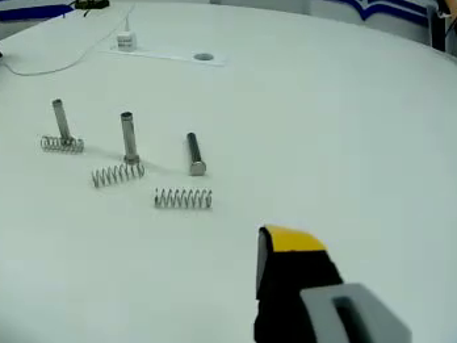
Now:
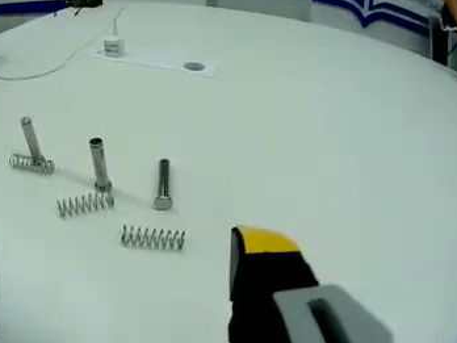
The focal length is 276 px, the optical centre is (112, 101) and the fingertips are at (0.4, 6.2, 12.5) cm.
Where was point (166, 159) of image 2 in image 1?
[192, 133]
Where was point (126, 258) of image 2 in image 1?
[160, 220]
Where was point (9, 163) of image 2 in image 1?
[40, 145]
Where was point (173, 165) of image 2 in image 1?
[196, 139]
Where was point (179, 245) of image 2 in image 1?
[208, 203]
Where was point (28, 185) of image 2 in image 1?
[59, 163]
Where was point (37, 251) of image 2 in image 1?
[74, 219]
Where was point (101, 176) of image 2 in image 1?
[131, 150]
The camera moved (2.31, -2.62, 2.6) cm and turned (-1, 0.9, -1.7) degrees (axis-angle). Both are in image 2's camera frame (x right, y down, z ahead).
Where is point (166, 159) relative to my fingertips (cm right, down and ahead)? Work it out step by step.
Same point in image 1: (192, 133)
Lens distortion: small
With the camera's turn undone = (192, 133) rotated by (1, -0.9, 1.7) degrees = (186, 130)
Shift in y = 130 − 159 = -29 px
Pixels from centre = 130 − 101 = 29 px
Depth = (focal length × move down − pixels from centre × move ahead) ÷ shift = (276 × (-2.62) − 29 × 2.6) ÷ (-29) = (-723.12 − 75.4) ÷ (-29) = -798.52 ÷ (-29) = 27.5 cm
Right of the camera ≈ 5.4 cm
Down from the camera ≈ 6.0 cm
Offset = (right, down, depth) − fingertips = (5.4, 6.0, 27.5) − (0.4, 6.2, 12.5) = (5.0, -0.2, 15.0) cm
If I closed now, would that point be between the fingertips? no
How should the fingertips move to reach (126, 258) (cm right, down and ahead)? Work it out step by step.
Same point in image 1: (160, 220)
Lens distortion: too large to triangulate
Depth ≈ 19.3 cm
Right of the camera ≈ 1.1 cm
Down from the camera ≈ 12.4 cm
Offset = (right, down, depth) − fingertips = (1.1, 12.4, 19.3) − (0.4, 6.2, 12.5) = (0.7, 6.2, 6.8) cm
If I closed now, would that point be between the fingertips? no
